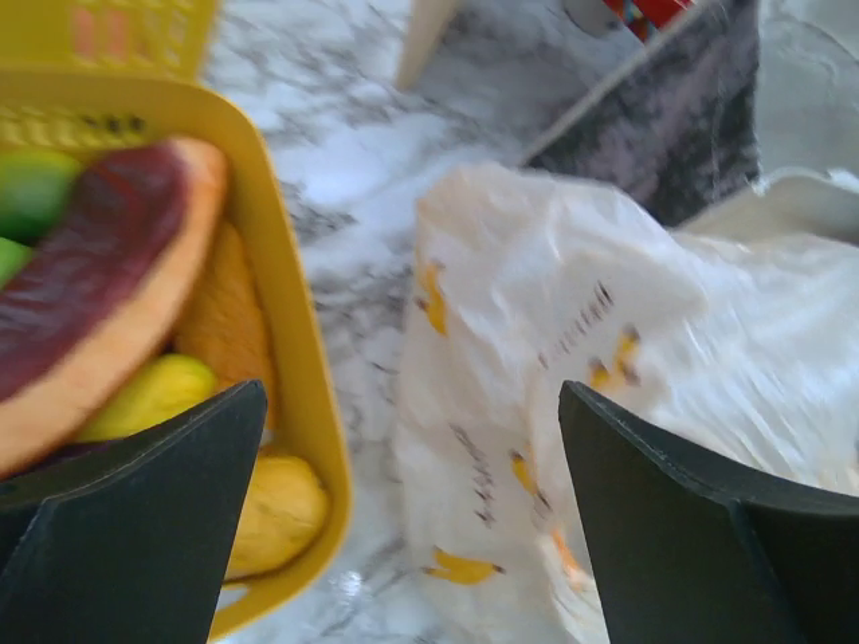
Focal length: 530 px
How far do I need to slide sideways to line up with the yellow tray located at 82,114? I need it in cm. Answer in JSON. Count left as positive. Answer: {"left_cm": 21}
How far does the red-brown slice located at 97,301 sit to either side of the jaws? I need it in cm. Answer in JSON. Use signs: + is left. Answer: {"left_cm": 18}
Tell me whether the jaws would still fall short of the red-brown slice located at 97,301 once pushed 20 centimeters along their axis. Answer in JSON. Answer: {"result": false}
